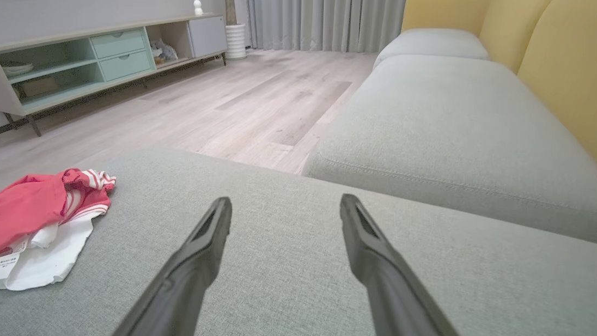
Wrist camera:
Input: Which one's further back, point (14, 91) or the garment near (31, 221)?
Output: Point (14, 91) is the more distant one.
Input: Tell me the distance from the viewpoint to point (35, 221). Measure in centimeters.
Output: Roughly 29.6 cm.
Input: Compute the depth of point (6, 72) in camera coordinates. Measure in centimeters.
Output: 137.7 cm from the camera.
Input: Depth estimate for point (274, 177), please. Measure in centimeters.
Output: 43.4 cm from the camera.
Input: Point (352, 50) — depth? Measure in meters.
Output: Close to 3.416 m.
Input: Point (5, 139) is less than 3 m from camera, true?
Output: yes
